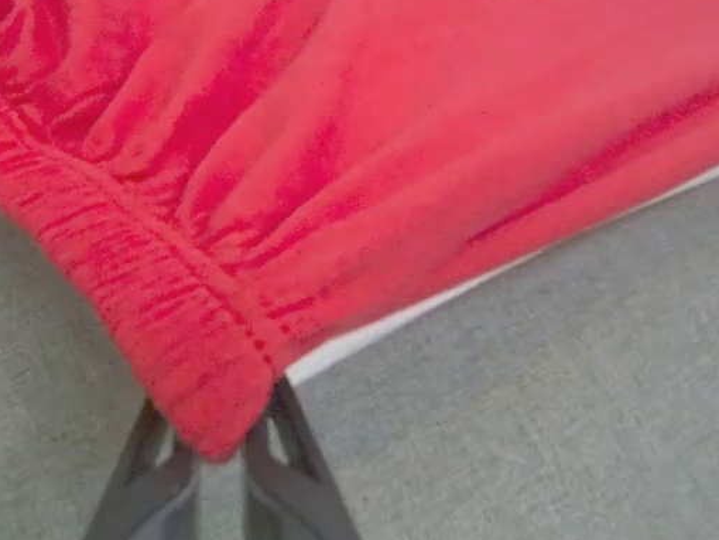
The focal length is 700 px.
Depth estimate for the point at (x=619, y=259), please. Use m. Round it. 0.24 metres, roughly.
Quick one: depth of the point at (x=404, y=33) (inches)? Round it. Roughly 9 inches from the viewpoint.
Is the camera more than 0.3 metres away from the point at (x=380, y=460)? nope
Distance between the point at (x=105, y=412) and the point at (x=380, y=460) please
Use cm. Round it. My estimate is 7 centimetres.
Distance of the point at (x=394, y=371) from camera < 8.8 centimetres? nope
